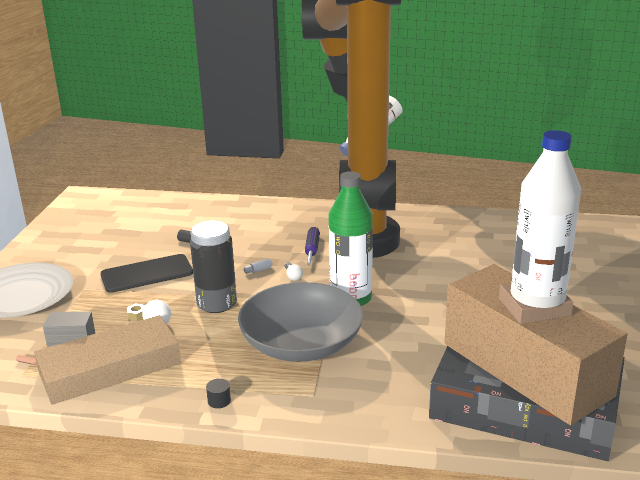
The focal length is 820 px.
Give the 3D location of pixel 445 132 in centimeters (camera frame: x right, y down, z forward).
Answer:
(60.9, -52.2, 400.2)

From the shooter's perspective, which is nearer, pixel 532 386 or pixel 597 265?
pixel 532 386

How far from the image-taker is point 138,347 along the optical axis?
1.14m

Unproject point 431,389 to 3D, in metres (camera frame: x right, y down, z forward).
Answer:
(0.140, 0.187, 1.033)

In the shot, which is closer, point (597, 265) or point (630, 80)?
point (597, 265)

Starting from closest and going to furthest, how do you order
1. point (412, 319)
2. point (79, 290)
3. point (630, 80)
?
point (412, 319), point (79, 290), point (630, 80)

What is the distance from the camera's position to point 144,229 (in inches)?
60.68

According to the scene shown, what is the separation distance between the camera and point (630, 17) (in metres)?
3.50

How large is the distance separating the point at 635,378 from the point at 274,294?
1.729ft

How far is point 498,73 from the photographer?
3790 millimetres

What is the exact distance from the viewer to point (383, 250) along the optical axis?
1.42 meters

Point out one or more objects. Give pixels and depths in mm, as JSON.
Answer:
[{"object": "bottle", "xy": [351, 240], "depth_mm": 1234}, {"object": "screwdriver", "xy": [312, 243], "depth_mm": 1435}]

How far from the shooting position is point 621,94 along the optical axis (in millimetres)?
3659

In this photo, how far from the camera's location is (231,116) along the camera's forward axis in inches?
157.02

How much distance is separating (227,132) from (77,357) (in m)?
2.99

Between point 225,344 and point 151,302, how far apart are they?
131 mm

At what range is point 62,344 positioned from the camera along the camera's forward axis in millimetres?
1152

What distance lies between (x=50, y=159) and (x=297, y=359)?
3.31 m
